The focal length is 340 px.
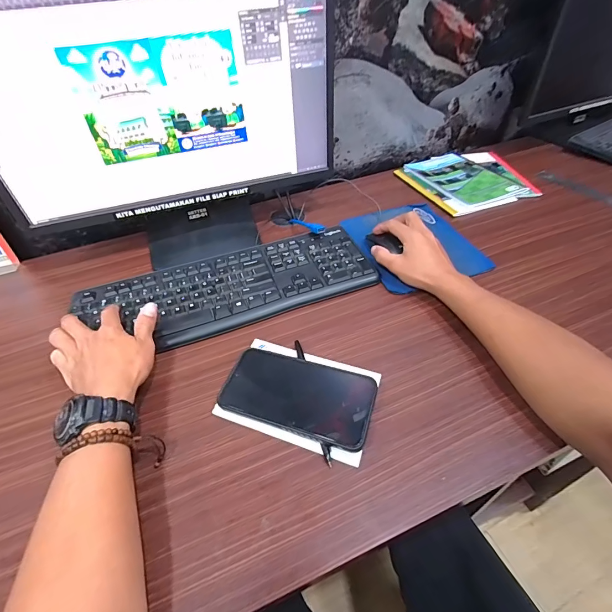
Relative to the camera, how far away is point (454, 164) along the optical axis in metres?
0.752

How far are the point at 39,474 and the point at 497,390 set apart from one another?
0.486m

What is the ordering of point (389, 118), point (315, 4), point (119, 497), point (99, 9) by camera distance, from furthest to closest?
point (389, 118)
point (315, 4)
point (99, 9)
point (119, 497)

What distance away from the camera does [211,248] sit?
58.0 centimetres

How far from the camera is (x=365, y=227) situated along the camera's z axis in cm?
60.3

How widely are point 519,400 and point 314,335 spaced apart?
234 mm

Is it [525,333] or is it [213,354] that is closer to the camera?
[525,333]

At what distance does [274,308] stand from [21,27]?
17.16 inches

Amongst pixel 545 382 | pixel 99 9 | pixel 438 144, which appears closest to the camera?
pixel 545 382

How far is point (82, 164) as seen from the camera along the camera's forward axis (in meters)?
0.472

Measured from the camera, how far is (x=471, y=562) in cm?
49.5

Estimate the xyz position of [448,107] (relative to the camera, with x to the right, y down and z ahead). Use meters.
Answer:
(0.320, -0.450, 0.758)

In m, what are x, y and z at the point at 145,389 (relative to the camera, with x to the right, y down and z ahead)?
(-0.190, 0.098, 0.402)

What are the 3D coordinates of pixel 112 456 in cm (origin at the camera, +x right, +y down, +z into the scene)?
(-16.5, 12.7, 29.0)

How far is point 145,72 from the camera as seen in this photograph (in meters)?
0.425

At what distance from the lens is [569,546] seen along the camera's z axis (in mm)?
907

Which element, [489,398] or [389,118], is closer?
[489,398]

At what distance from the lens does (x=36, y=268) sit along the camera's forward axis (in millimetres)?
595

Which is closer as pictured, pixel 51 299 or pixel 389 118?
pixel 51 299

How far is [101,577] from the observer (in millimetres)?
235

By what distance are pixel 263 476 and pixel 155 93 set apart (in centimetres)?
49.1

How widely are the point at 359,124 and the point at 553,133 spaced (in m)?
0.529

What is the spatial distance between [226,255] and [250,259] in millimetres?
40
